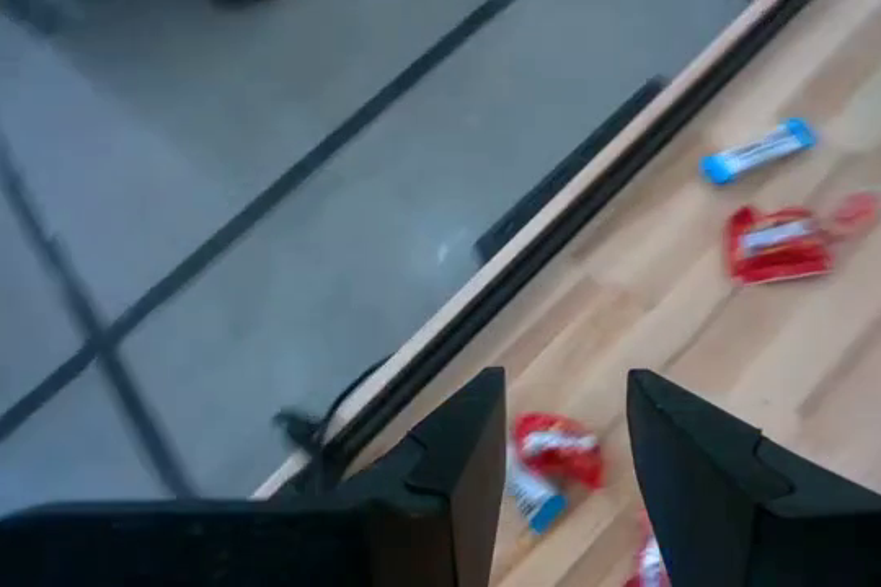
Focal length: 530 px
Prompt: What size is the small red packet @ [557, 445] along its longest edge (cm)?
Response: About 6.8 centimeters

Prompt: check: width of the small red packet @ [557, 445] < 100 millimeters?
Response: Yes

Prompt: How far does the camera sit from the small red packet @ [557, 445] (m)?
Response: About 0.391 meters

